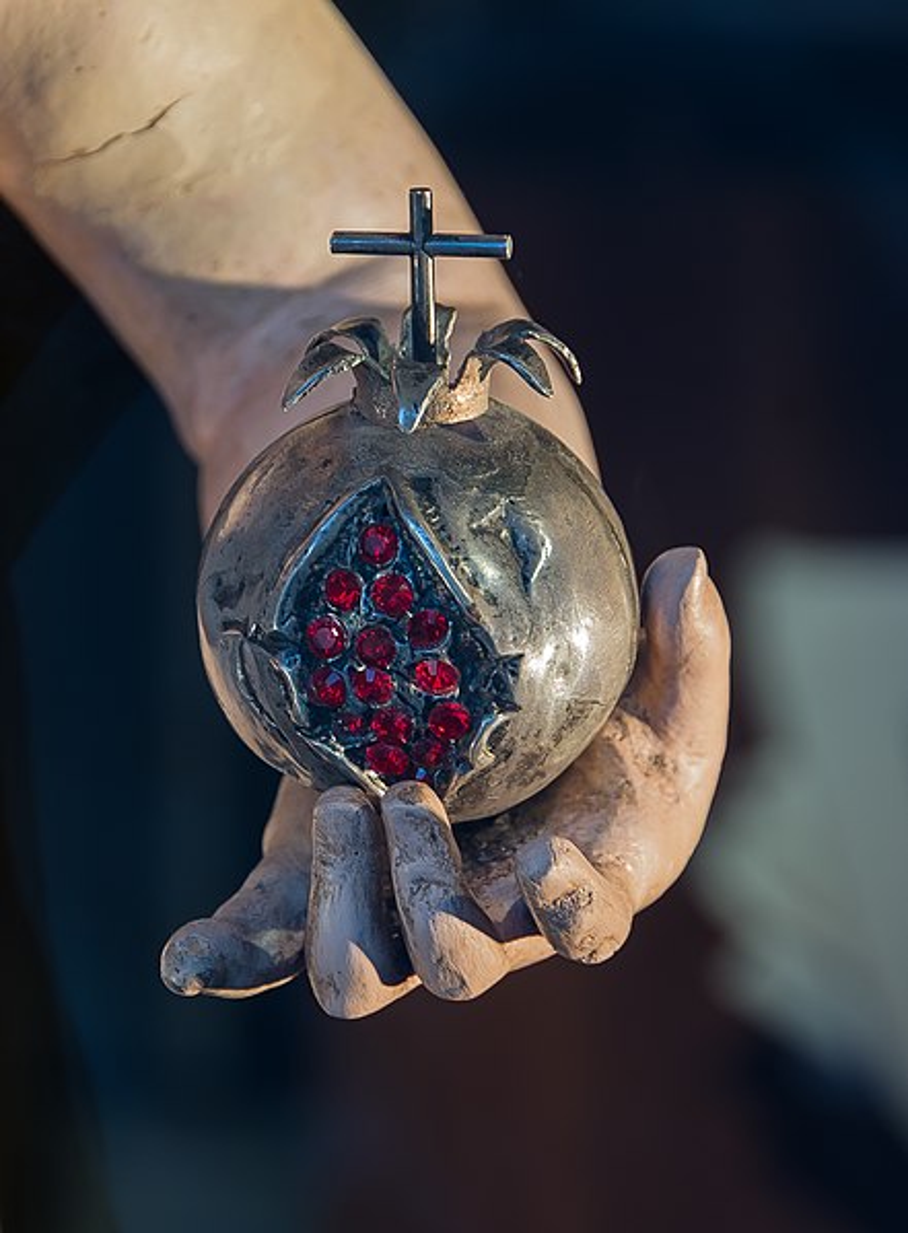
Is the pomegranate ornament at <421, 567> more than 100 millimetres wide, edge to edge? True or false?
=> false
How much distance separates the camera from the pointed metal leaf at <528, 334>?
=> 459 millimetres
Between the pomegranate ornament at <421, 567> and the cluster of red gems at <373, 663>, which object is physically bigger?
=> the pomegranate ornament
